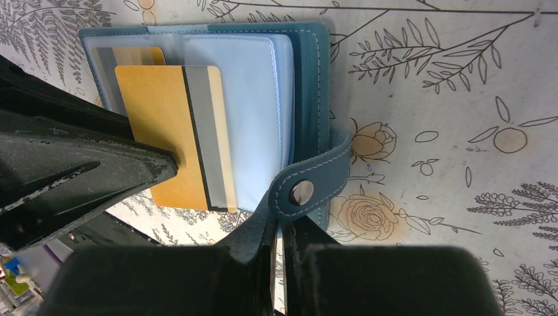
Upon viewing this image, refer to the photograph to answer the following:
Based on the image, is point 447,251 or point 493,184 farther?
point 493,184

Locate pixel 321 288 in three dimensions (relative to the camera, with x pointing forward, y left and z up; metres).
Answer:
(0.031, -0.004, -0.014)

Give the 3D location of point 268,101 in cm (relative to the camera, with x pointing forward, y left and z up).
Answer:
(11.6, 0.5, 2.5)

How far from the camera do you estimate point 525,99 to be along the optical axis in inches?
3.52

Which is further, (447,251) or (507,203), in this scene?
(507,203)

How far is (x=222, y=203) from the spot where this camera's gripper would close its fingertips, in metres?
0.038

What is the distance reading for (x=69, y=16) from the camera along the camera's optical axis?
0.590 ft

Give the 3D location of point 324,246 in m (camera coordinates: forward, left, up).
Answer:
(0.034, -0.005, -0.010)

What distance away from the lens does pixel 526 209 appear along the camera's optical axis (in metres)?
0.103

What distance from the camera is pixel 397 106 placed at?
0.109 m

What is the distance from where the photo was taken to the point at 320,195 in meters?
0.105

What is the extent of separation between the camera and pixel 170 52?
13.8 centimetres

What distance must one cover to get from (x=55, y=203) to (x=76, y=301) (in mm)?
140

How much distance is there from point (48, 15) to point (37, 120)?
12.0cm

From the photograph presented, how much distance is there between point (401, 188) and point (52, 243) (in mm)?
508

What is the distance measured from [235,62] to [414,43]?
0.223ft

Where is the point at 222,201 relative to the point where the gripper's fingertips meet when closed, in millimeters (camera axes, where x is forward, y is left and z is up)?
(15, 34, -5)

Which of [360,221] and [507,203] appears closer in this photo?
[507,203]

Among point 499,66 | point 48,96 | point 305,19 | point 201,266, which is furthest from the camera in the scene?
point 48,96

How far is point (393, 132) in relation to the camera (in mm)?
114

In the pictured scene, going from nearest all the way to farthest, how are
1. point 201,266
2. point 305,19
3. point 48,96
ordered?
point 201,266, point 305,19, point 48,96

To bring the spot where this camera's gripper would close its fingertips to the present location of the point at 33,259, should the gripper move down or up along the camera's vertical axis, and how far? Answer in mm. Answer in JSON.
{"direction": "down", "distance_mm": 178}

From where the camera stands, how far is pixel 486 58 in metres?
0.090

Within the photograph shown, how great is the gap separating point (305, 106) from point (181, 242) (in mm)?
179

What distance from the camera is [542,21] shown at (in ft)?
0.263

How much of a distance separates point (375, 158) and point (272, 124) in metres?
0.046

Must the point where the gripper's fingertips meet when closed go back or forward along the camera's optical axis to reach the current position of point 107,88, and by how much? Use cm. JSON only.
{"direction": "forward", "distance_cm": 2.1}
